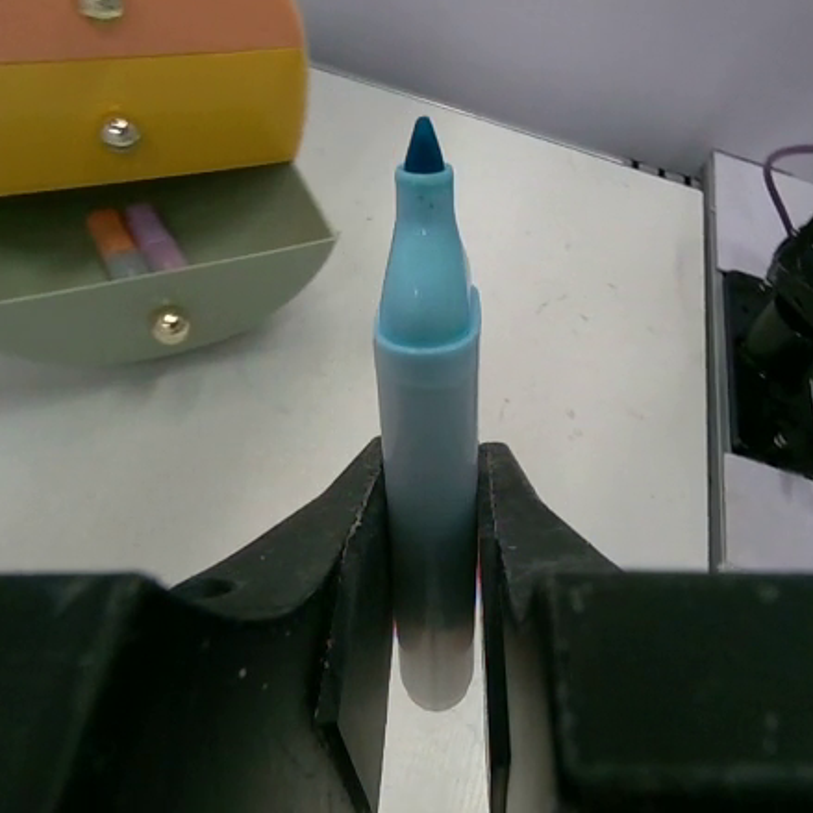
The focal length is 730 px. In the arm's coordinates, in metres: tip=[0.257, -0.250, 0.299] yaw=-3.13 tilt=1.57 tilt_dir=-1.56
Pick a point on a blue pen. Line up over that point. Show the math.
Blue pen: at (430, 308)
Going straight down, the gripper lands at: (341, 758)
Offset right in the image: about -0.011 m, ignoring height (the point only appears right of the landing spot because of the viewpoint)
Offset up in the image: about -0.014 m, ignoring height (the point only appears above the landing spot because of the viewpoint)
Image right, in the arm's axes = (cos(yaw), sin(yaw)) = (cos(-3.13), sin(-3.13)) = (-1.000, -0.012)
Image up, in the arm's axes = (-sin(yaw), cos(yaw)) = (0.012, -1.000)
Move = offset right * image right + offset up * image up = -0.011 * (-1.000, -0.012) + (-0.014) * (0.012, -1.000) = (0.011, 0.014) m
Target = tip + move = (0.257, -0.250) + (0.011, 0.014) = (0.268, -0.236) m
Distance to move = sqrt(0.011^2 + 0.014^2) = 0.018 m
Lined up already (within 0.02 m)? 0.018 < 0.02, so yes
